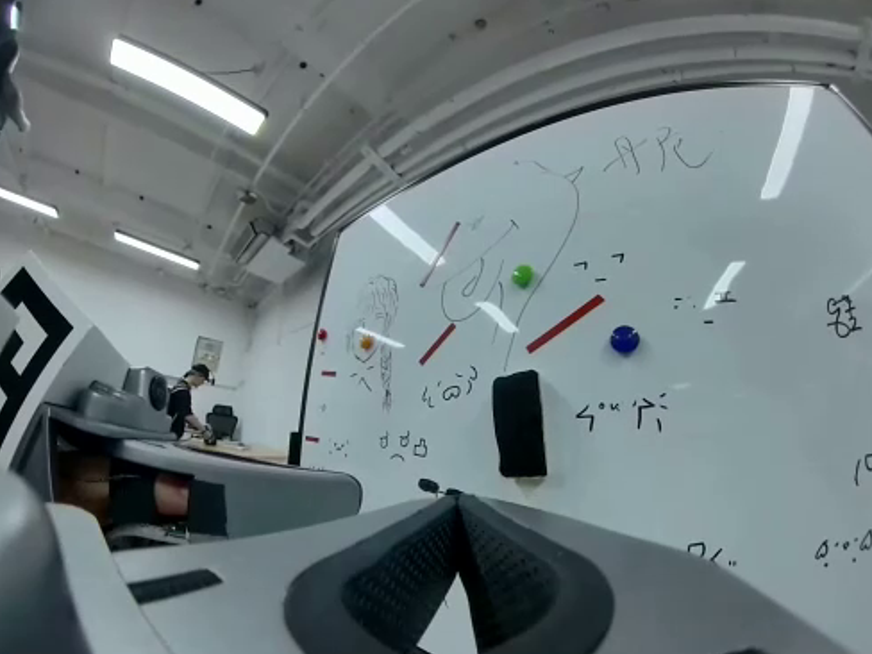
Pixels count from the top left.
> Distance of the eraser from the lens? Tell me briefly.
Roughly 28.2 centimeters from the viewpoint.
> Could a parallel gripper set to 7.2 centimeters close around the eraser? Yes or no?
Yes.
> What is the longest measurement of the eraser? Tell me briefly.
11.3 centimeters.
